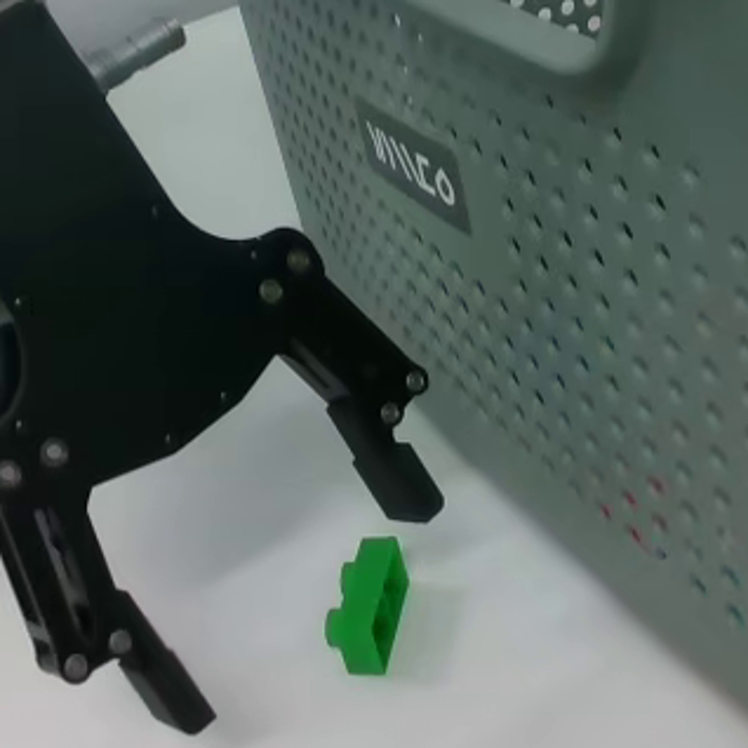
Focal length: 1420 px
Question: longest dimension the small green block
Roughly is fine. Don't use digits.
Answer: three centimetres

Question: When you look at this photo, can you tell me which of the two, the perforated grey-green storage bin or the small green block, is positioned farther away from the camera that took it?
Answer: the small green block

